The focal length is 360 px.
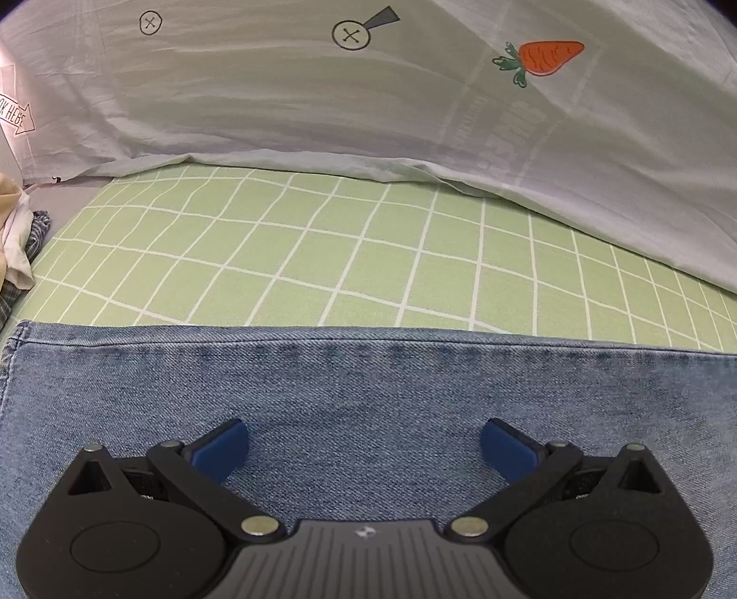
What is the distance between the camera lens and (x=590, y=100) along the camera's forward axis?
7.83 inches

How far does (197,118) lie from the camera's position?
27.8 centimetres

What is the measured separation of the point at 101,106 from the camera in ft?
0.92

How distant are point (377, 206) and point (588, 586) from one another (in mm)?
245

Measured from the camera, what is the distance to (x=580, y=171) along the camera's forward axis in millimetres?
243

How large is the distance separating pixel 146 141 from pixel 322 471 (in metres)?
0.37

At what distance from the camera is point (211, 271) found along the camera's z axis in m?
0.21

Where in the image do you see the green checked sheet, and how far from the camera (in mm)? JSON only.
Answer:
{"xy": [317, 259], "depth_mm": 213}

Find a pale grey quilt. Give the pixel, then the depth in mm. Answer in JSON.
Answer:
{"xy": [365, 101], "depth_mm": 250}

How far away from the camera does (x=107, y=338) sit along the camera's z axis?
16.7 cm

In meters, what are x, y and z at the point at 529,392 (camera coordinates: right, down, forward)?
(0.077, 0.043, 0.152)

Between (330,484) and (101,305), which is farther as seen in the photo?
(101,305)

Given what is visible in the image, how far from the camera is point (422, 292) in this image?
197 mm

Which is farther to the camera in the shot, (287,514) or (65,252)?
(65,252)

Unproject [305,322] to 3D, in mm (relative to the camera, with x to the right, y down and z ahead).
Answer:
(-33, 12, 181)

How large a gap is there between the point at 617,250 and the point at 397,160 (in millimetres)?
194

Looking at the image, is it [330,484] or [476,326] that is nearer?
[330,484]

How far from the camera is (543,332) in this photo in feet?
0.59

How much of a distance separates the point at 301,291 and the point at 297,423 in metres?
0.08
